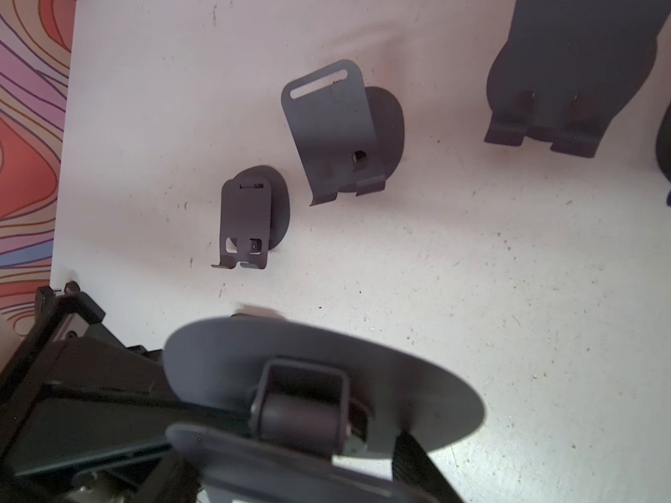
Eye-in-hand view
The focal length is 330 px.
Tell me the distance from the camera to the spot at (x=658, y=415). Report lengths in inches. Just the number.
8.7
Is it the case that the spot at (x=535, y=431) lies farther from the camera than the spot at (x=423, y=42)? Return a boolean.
false
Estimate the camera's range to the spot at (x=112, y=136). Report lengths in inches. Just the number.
17.6
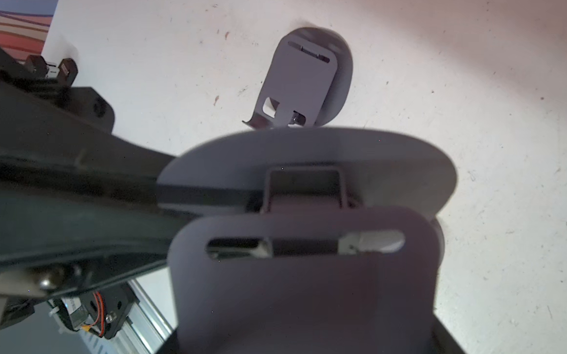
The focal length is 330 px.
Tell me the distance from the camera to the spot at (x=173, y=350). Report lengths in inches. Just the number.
3.3
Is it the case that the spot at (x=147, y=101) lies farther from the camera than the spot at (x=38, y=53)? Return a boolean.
false
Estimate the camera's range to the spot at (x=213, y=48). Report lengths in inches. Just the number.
13.6
